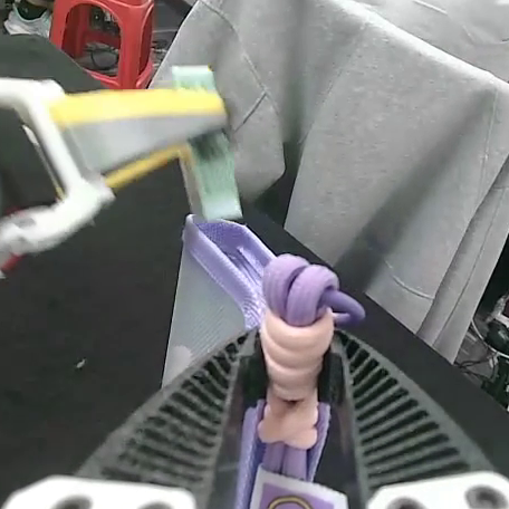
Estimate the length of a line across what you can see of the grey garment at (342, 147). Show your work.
True size ≈ 55.9 cm
Opposite edges: (168, 54), (505, 235)
Size in the image = sqrt((505 - 168)^2 + (235 - 54)^2) = 383 px
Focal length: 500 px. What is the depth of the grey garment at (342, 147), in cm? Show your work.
Distance = focal length * true size / size in the image = 500 * 55.9 / 383 = 73.0 cm
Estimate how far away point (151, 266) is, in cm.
52.0
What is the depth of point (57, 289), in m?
0.46
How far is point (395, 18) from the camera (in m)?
0.73
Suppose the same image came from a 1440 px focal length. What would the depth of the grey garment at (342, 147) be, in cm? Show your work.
Distance = focal length * true size / size in the image = 1440 * 55.9 / 383 = 210.2 cm
